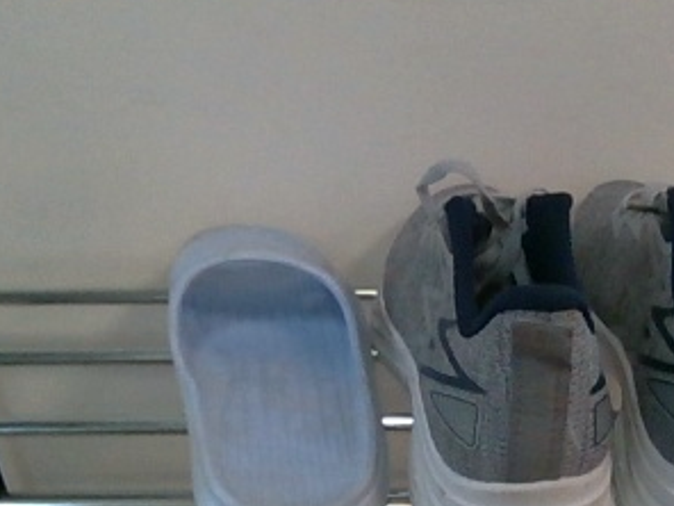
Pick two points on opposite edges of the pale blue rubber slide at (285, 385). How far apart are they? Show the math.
True size ~ 8.2 cm
Opposite edges: (184, 402), (366, 372)
Apparent size = sqrt((366 - 184)**2 + (402 - 372)**2) = 184 px
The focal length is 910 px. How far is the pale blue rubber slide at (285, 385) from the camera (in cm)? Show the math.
Depth = focal length * true size / apparent size = 910 * 8.2 / 184 = 40.6 cm
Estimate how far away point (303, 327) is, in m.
0.45
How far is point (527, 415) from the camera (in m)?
0.29
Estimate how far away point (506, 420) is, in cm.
29.4
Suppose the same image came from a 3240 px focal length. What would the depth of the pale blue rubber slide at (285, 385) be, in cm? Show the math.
Depth = focal length * true size / apparent size = 3240 * 8.2 / 184 = 144.4 cm
